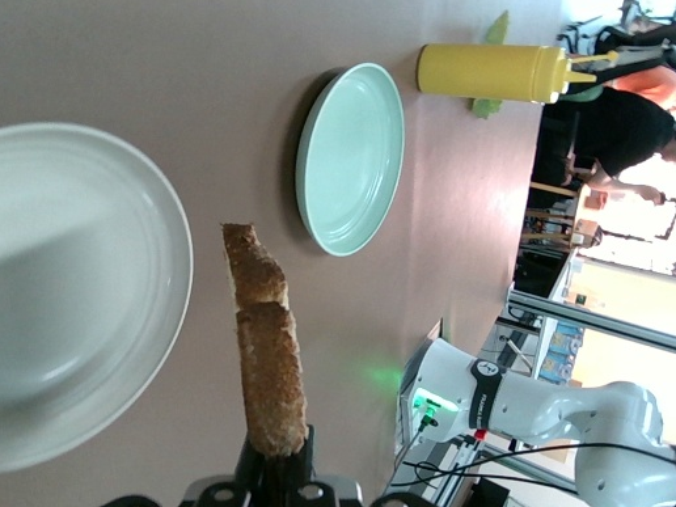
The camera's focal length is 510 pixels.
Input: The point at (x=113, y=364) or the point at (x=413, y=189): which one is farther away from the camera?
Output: the point at (x=413, y=189)
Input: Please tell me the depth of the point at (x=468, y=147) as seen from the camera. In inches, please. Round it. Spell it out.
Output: thirty-six inches
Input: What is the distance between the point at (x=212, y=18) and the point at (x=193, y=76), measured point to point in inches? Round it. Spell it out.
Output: two inches
